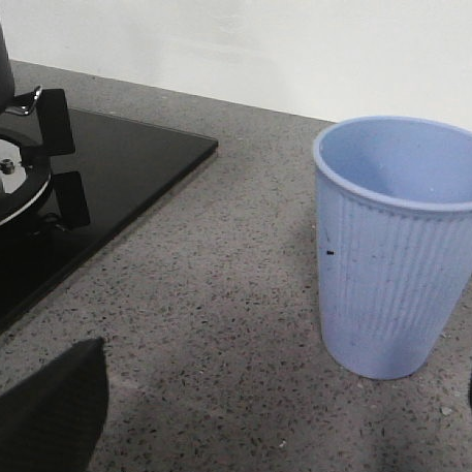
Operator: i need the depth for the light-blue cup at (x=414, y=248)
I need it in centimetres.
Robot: 18.3
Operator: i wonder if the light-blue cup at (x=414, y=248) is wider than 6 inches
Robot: no
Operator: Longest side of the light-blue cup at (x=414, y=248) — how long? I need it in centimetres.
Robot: 11.8
